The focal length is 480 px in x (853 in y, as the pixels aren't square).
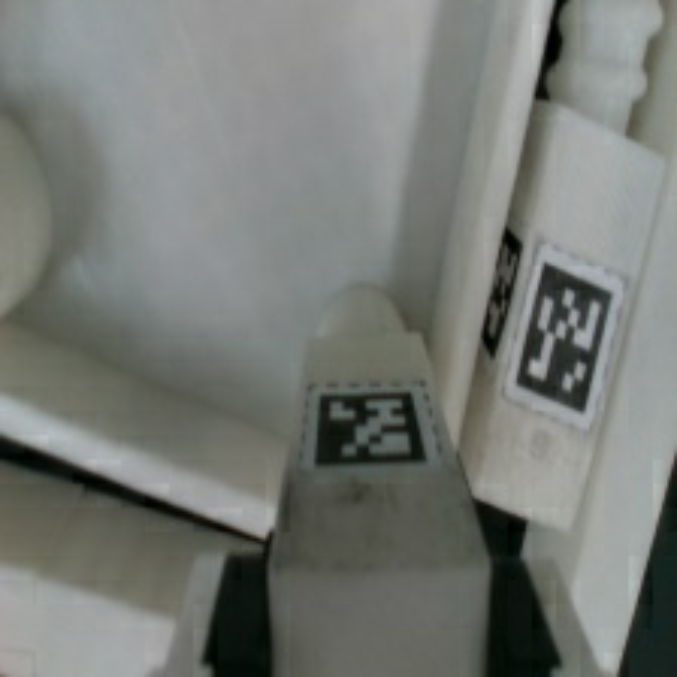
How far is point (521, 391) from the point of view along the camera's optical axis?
0.131m

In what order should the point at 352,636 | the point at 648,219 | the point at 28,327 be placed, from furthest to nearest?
the point at 28,327
the point at 648,219
the point at 352,636

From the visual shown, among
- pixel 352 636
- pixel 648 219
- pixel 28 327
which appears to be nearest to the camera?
pixel 352 636

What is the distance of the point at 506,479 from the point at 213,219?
9.7 cm

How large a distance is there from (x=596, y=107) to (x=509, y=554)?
0.090 m

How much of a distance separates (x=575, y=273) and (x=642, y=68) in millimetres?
40

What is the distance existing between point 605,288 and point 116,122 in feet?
0.458

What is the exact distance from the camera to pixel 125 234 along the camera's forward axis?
14.6 centimetres

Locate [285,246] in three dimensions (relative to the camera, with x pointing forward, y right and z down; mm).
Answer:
(148, -18, -15)

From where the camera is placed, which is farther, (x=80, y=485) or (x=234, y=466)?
(x=80, y=485)

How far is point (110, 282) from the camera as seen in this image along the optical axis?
149 millimetres

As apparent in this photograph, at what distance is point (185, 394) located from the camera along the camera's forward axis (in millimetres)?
156

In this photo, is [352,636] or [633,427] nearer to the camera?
[352,636]

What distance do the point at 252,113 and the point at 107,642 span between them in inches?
3.79

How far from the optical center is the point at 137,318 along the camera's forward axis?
0.496 ft

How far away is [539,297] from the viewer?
12.7 cm

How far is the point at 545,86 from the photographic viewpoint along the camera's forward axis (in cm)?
13.9

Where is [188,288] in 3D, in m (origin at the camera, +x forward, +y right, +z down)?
(0.150, -0.048, -0.008)

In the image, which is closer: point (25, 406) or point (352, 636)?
point (352, 636)

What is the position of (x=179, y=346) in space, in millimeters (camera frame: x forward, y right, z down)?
(153, -52, 2)

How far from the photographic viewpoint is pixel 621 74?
0.410 feet

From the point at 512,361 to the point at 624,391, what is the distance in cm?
3.1

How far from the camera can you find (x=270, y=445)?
0.153 meters
